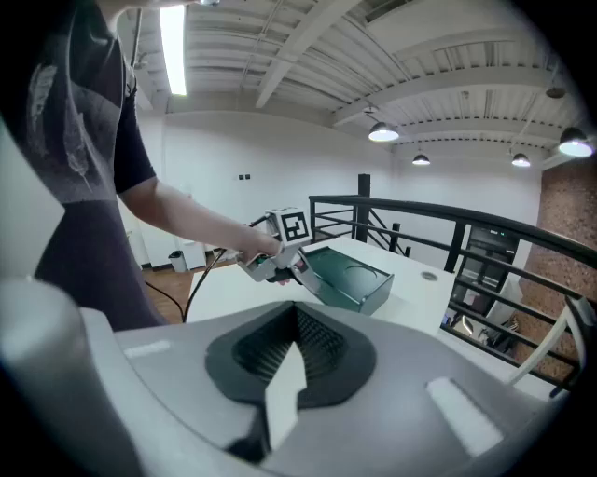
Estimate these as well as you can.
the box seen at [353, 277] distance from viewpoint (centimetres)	33
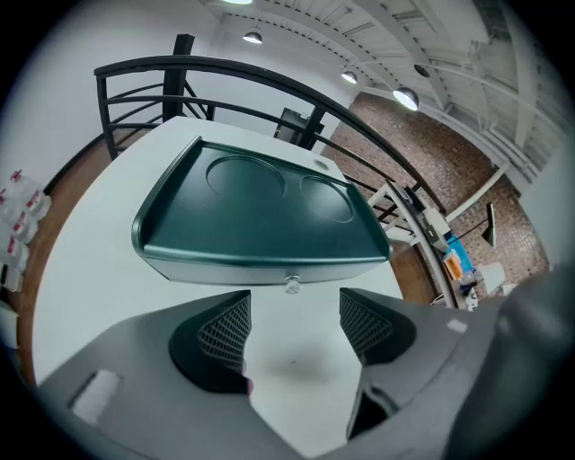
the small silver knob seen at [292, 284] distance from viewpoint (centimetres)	13
